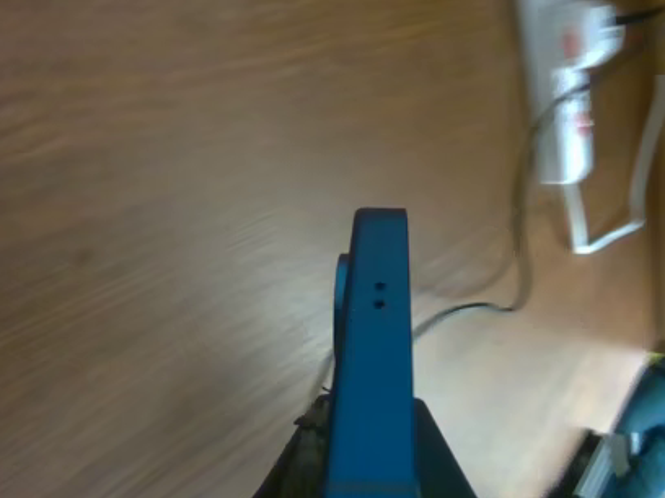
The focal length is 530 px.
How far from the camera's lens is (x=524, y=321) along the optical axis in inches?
18.45

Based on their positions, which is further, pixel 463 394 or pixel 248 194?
pixel 463 394

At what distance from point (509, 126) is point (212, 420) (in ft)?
1.04

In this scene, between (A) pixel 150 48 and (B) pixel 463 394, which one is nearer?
(A) pixel 150 48

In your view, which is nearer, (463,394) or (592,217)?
(463,394)

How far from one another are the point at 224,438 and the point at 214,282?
0.07m

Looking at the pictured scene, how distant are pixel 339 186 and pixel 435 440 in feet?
0.74

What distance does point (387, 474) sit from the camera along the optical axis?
72 millimetres

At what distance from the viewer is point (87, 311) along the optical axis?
8.23 inches

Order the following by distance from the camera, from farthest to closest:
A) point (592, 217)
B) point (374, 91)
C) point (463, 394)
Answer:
point (592, 217)
point (463, 394)
point (374, 91)

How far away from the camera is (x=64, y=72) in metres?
0.20

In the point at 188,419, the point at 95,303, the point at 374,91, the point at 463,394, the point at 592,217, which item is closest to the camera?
the point at 95,303

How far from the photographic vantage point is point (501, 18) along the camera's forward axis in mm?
398

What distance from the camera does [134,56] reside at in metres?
0.21

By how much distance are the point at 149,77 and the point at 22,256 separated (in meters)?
0.08

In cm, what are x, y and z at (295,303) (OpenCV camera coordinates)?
(-1.8, 2.8, 28.0)

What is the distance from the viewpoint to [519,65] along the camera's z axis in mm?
424

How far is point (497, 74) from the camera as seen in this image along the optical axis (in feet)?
1.32

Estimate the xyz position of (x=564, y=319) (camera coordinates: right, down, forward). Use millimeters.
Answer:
(245, 75, 538)

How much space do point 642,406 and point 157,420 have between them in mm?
2388

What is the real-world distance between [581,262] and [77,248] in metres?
0.51

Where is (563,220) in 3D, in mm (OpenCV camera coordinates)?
(232, -29, 511)

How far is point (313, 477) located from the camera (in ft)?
0.22
